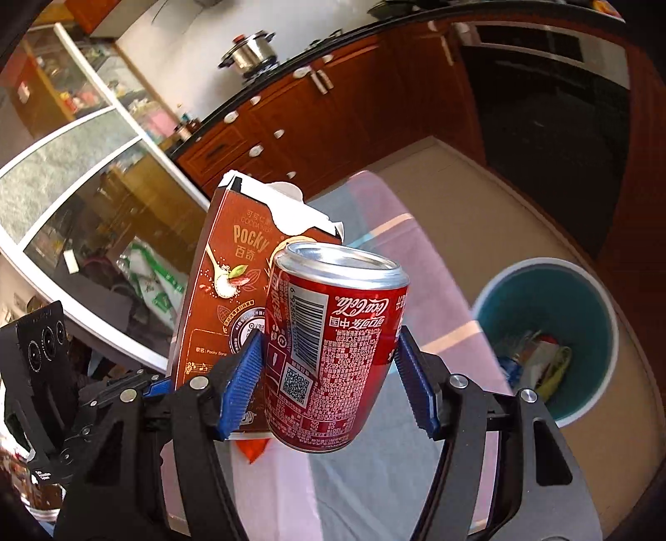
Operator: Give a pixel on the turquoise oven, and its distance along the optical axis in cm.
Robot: I can't find the turquoise oven in this picture.
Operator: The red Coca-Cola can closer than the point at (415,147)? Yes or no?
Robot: yes
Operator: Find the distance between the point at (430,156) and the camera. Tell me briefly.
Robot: Approximately 124.0 cm.
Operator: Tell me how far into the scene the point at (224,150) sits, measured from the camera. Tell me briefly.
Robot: 110.6 cm or so.
